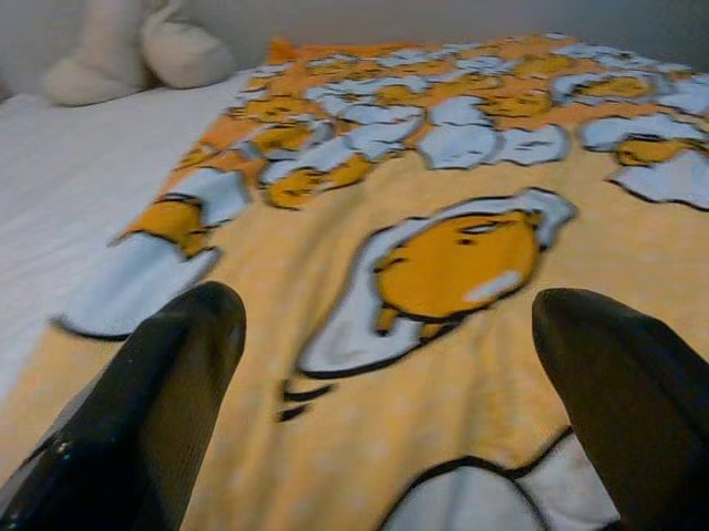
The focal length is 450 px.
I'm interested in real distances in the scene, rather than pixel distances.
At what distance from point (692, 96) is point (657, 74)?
0.14m

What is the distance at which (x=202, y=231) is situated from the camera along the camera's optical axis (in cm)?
42.0

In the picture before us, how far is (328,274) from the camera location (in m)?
0.34

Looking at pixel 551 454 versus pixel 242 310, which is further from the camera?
pixel 551 454

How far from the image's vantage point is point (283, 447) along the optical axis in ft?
0.81

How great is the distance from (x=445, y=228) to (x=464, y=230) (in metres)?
0.02

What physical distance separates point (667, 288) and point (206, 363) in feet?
1.06

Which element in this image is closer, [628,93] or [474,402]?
[474,402]

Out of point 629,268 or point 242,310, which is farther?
point 629,268

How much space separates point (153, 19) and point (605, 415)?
128.9 cm

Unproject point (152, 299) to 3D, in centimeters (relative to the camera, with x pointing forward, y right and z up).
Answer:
(34.1, -15.3, -2.7)

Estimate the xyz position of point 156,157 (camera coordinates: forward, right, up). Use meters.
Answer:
(0.694, -0.304, 0.164)

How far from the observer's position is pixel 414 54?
1.08 metres

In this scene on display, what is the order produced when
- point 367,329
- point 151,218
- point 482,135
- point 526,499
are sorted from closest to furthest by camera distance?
point 526,499
point 367,329
point 151,218
point 482,135

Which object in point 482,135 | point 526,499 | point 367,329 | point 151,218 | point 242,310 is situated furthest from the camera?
point 482,135

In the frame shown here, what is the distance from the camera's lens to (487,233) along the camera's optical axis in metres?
0.36

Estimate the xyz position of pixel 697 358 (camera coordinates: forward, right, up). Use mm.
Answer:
(67, 52, -14)

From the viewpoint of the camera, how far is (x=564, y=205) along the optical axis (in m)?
0.39

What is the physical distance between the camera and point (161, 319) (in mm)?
79

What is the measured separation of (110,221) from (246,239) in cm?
22.9

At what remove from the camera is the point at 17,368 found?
335 mm

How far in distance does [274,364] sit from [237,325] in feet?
0.61

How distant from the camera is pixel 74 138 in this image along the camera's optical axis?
84.8 centimetres
